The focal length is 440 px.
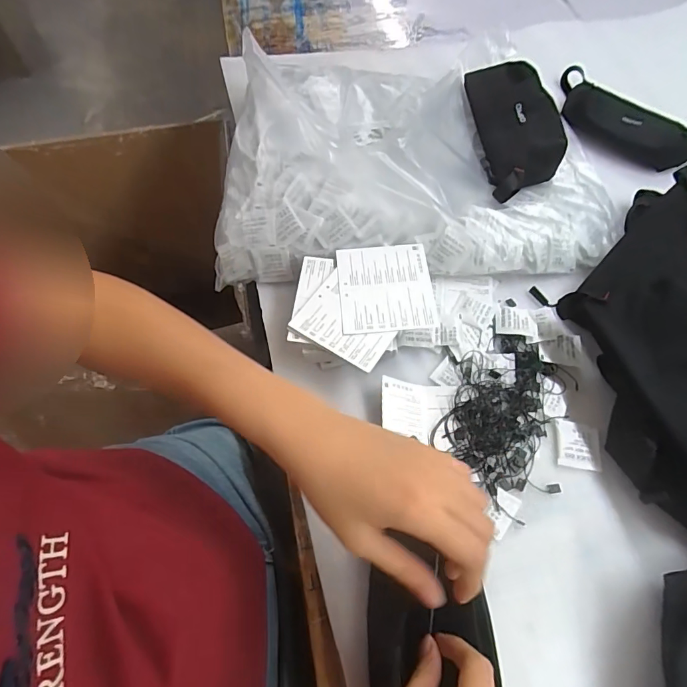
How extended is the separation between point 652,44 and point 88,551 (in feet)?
3.445

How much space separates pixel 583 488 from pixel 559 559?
6.5 cm

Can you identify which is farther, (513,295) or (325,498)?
(513,295)

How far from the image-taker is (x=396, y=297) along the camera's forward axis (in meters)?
0.424

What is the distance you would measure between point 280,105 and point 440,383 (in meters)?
0.375

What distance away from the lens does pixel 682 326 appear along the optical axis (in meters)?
0.369

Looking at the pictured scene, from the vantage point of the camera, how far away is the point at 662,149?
57.6 cm

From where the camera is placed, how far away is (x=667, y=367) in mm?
372

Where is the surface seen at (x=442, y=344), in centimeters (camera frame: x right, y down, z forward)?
(10.0, 0.1, 44.8)

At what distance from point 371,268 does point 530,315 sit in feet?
0.583

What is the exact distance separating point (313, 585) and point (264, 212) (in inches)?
14.15

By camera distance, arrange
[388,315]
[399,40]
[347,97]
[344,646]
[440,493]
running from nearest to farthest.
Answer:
1. [440,493]
2. [344,646]
3. [388,315]
4. [347,97]
5. [399,40]

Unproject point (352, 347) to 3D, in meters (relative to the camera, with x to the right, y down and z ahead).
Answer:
(0.008, 0.004, 0.400)

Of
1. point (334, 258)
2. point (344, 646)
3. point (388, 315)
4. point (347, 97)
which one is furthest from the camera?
point (347, 97)

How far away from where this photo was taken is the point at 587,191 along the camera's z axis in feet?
1.730

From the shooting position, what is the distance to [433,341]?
44.6 centimetres

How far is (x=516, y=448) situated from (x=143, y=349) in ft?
1.053

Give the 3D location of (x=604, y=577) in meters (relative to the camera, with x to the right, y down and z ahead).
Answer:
(0.212, 0.189, 0.358)

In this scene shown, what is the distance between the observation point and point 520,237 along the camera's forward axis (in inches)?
18.62

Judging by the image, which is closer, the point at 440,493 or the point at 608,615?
the point at 440,493

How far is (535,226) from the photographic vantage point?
48.1cm

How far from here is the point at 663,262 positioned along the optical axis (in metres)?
0.448

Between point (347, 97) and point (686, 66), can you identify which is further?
point (686, 66)
